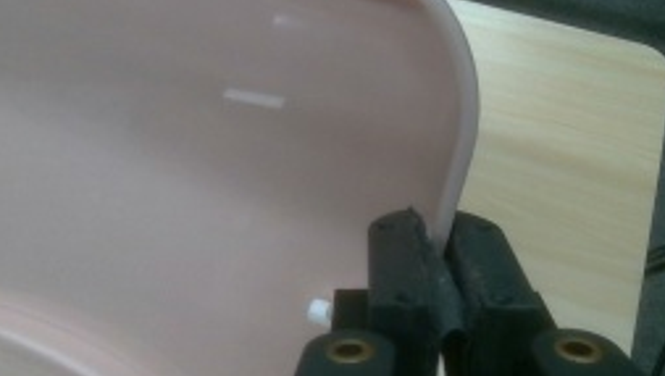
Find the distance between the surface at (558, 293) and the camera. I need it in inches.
12.5
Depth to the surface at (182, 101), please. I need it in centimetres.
17.7
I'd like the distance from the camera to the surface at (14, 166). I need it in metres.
0.198
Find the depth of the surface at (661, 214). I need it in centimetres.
96.5
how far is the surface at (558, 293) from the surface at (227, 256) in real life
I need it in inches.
8.6
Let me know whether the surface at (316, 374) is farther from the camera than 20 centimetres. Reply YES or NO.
NO
